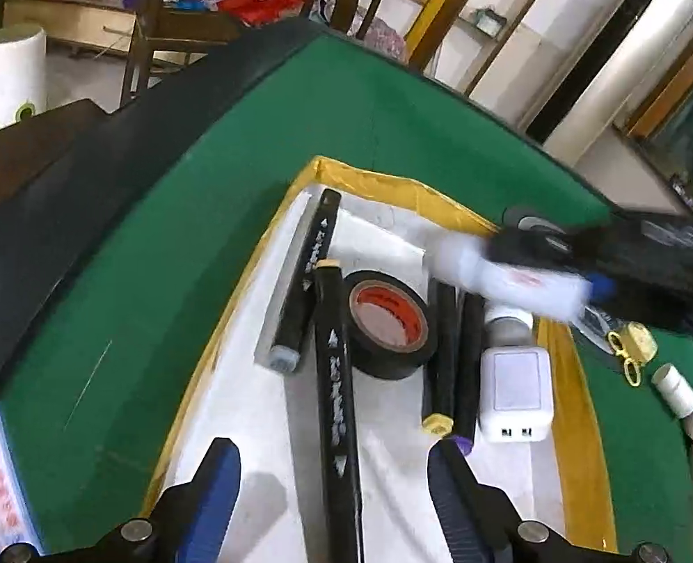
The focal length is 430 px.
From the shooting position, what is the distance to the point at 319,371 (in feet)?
0.570

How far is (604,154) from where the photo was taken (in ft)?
6.256

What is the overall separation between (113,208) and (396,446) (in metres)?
0.190

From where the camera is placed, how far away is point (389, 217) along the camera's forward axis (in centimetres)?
28.5

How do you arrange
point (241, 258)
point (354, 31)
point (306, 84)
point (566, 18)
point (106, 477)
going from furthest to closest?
point (566, 18) → point (354, 31) → point (306, 84) → point (241, 258) → point (106, 477)

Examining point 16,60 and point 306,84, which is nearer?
point 306,84

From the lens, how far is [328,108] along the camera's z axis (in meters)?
0.415

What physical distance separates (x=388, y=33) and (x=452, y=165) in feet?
5.767

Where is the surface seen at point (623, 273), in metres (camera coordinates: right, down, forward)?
(0.112, -0.006, 0.146)

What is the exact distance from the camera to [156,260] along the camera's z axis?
0.660 ft

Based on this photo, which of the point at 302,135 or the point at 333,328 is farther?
the point at 302,135

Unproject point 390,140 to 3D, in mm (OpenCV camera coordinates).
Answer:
(46, -147, 426)

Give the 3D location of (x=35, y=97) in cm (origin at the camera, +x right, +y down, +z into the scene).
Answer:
(-114.2, -73.9, 118.6)

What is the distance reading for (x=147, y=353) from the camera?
0.167m

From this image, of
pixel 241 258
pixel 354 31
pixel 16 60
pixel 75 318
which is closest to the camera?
pixel 75 318

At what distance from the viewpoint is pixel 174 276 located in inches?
7.86

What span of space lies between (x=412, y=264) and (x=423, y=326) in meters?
0.062

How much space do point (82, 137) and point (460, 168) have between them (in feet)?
1.230

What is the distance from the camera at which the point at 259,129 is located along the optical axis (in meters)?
0.328

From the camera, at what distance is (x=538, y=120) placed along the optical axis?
1.880m

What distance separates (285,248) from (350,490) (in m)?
0.127

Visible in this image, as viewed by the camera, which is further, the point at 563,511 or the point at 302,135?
the point at 302,135

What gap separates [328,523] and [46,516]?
0.105 m
